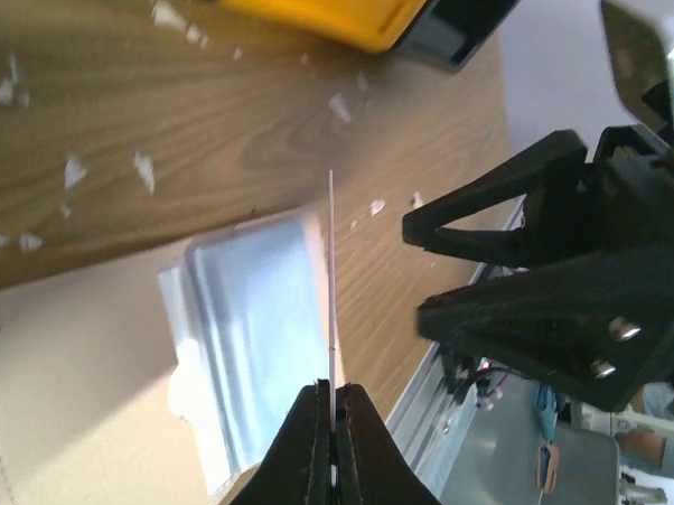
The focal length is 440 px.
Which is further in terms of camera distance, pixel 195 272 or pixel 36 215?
pixel 195 272

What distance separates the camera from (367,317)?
11.22 inches

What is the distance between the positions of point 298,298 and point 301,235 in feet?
0.104

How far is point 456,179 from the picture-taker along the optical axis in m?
0.427

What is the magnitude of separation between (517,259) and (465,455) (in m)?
0.328

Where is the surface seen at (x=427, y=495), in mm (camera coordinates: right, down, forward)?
(11, 30, 53)

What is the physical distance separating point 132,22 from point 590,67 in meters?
0.597

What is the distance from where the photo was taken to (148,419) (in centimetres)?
15.2

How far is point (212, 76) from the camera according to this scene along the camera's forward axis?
17.8cm

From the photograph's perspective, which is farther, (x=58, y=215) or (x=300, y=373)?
(x=300, y=373)

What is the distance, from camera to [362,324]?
0.913 feet

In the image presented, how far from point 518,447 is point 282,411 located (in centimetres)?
60.4

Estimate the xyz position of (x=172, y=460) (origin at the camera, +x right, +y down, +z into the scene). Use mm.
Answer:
(-60, 77, 159)

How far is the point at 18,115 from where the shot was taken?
12.0 cm

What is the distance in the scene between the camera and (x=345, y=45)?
262mm

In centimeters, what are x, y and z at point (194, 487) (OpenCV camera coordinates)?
(-5.5, 9.1, 16.7)

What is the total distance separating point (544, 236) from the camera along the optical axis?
19.2cm

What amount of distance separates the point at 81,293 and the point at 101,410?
0.038m

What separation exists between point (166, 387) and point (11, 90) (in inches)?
4.16

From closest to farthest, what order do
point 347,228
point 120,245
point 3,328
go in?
point 3,328 < point 120,245 < point 347,228

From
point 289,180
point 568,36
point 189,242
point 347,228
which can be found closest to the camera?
point 189,242

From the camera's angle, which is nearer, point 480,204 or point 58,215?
point 58,215

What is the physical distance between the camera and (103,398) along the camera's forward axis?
139 millimetres
